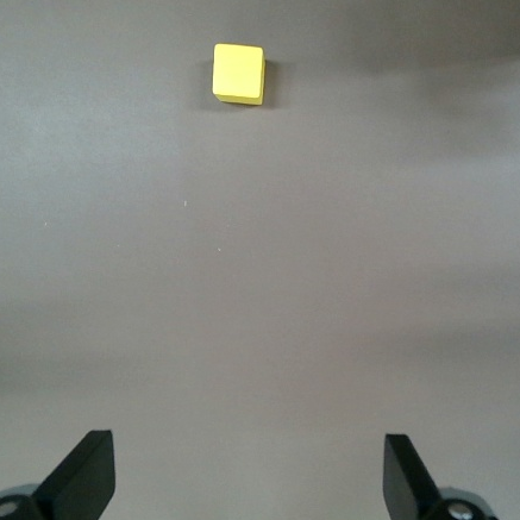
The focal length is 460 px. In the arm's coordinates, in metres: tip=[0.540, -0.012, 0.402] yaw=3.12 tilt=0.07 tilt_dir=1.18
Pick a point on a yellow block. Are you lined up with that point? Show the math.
Yellow block: at (239, 64)
Where the gripper would land: (279, 267)
Gap right in the image ≈ -0.037 m
Gap up in the image ≈ 0.217 m
Image right, in the arm's axes = (cos(yaw), sin(yaw)) = (cos(3.12), sin(3.12)) = (-1.000, 0.022)
Image up, in the arm's axes = (-sin(yaw), cos(yaw)) = (-0.022, -1.000)
Move = gap right * image right + gap up * image up = -0.037 * (-1.000, 0.022) + 0.217 * (-0.022, -1.000) = (0.032, -0.218) m
Goal = tip + move = (0.540, -0.012) + (0.032, -0.218) = (0.572, -0.230) m
Distance to move = sqrt(0.032^2 + (-0.218)^2) = 0.220 m
Lined up (within 0.02 m)? 0.220 >= 0.02, so no
